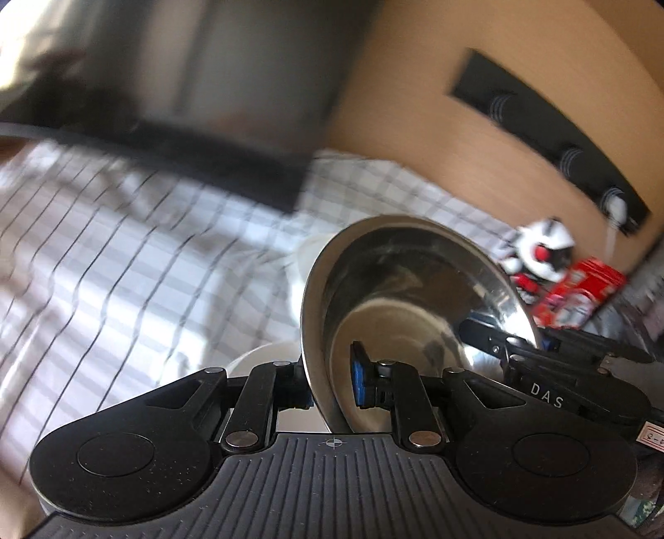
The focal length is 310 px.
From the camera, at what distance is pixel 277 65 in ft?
0.913

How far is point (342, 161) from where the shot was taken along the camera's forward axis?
0.410m

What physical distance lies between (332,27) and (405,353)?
1.028ft

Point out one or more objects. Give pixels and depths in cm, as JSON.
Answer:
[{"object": "red cereal bag", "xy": [581, 290], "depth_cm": 38.8}, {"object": "white tiled counter", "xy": [104, 270], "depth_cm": 24.8}, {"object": "shiny steel bowl", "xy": [415, 299], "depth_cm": 18.5}, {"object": "dark box-like appliance", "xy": [199, 104], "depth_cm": 30.6}]

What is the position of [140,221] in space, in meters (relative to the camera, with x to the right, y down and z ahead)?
(-0.210, -0.057, 0.291)

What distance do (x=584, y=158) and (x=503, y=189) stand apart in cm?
15.5

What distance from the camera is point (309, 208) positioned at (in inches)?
16.29

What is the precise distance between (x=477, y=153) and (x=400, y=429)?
443 mm

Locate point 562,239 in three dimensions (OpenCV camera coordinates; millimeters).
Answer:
(325, -47, 351)

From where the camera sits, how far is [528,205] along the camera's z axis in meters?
0.434

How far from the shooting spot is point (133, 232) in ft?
0.906

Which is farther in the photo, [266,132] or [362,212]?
[362,212]

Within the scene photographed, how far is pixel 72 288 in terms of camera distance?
231mm

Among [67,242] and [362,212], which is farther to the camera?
[362,212]

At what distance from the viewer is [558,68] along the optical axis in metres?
0.279

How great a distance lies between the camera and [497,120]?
349 millimetres

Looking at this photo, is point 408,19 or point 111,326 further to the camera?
point 408,19

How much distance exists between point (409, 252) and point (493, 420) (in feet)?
0.405
